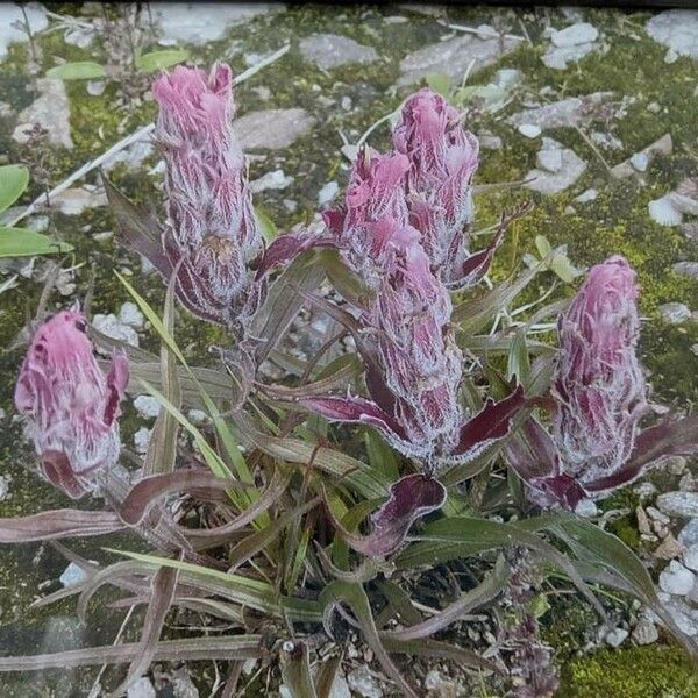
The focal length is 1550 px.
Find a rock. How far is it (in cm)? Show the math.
Pixel: (455, 56)
Opposite edges: (400, 71), (515, 40)
Apparent span = √((515 - 400)² + (71 - 40)²) = 119 px
True span ≈ 3.2 cm
Depth = focal length × true span / apparent span = 1550 × 3.2 / 119 = 41.7 cm
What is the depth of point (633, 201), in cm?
37.9
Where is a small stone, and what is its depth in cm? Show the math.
Pixel: (272, 128)
Opposite edges: (236, 133), (314, 121)
Apparent span = √((314 - 236)² + (133 - 121)²) = 79 px
True span ≈ 2.1 cm
Depth = focal length × true span / apparent span = 1550 × 2.1 / 79 = 41.2 cm
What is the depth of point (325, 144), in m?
0.400
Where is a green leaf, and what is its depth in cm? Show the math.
Pixel: (77, 71)
Opposite edges: (47, 72), (104, 70)
Apparent span = √((104 - 47)² + (72 - 70)²) = 57 px
True span ≈ 1.4 cm
Depth = focal length × true span / apparent span = 1550 × 1.4 / 57 = 38.1 cm
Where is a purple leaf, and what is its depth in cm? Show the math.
Pixel: (398, 514)
Opposite edges: (355, 549), (437, 481)
Apparent span = √((437 - 355)² + (549 - 481)²) = 107 px
True span ≈ 1.8 cm
Depth = focal length × true span / apparent span = 1550 × 1.8 / 107 = 26.1 cm
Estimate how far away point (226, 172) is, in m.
0.256
